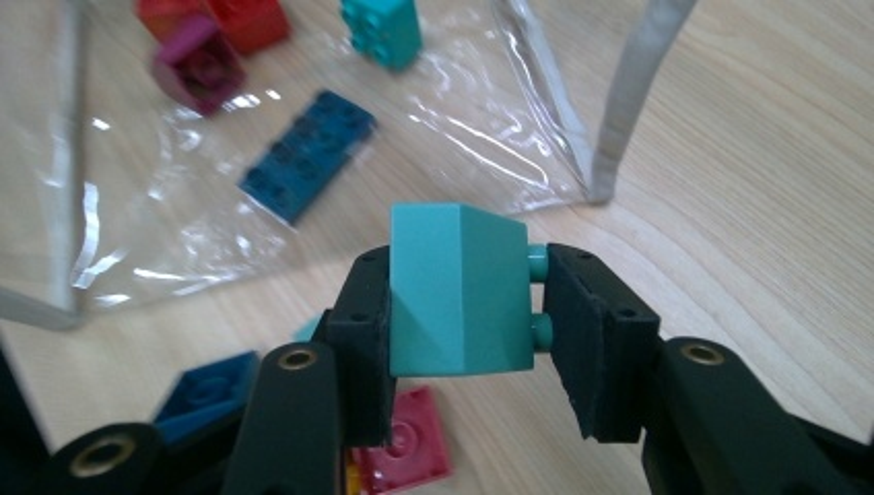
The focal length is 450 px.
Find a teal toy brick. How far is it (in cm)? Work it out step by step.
Position in the image: (460, 287)
Edges: (471, 207), (471, 374)
Size in pixels = 374 - 207 = 167 px
Actual size ≈ 3.2 cm
Distance from the camera = focal length * actual size / size in pixels = 450 * 3.2 / 167 = 8.6 cm
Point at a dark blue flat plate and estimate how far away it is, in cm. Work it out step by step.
Position in the image: (308, 155)
Edges: (264, 205), (351, 103)
Size in pixels = sqrt((351 - 264)^2 + (205 - 103)^2) = 134 px
Actual size ≈ 6.1 cm
Distance from the camera = focal length * actual size / size in pixels = 450 * 6.1 / 134 = 20.5 cm
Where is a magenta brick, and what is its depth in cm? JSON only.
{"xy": [200, 67], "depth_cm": 20.8}
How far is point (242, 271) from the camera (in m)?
0.20
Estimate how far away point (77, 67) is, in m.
0.24
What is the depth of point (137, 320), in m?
0.19
